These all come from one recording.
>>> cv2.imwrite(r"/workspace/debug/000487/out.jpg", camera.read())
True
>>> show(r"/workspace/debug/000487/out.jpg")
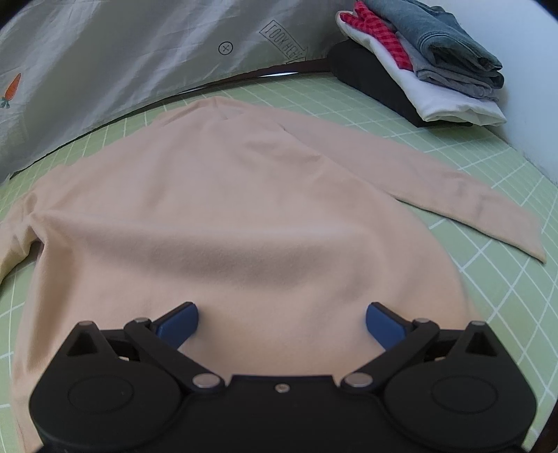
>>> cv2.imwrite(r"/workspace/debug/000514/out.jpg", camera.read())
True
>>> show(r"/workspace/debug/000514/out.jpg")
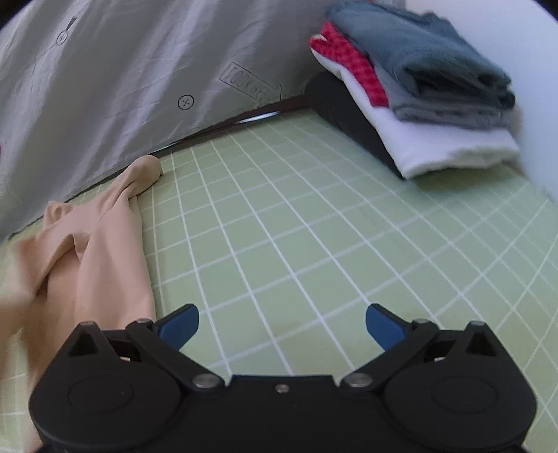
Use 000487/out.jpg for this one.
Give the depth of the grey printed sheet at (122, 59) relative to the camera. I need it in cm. 30.2cm
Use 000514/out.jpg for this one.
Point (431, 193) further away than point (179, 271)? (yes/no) Yes
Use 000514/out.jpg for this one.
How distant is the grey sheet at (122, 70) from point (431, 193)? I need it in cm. 49.7cm
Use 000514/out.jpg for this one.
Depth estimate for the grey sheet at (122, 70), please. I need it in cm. 29.3cm
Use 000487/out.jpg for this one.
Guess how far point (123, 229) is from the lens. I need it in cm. 16.3cm
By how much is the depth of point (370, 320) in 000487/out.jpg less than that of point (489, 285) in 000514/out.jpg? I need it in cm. 4.9cm
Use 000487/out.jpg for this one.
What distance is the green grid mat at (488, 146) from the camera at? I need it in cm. 33.6cm
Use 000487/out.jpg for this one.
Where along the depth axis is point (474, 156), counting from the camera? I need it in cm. 30.0cm
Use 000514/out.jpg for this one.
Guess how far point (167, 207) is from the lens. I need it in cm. 30.3cm
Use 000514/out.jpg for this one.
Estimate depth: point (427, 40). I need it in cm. 18.1cm
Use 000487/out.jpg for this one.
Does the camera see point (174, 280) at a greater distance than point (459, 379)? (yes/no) Yes
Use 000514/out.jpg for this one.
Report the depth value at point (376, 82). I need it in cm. 24.8cm
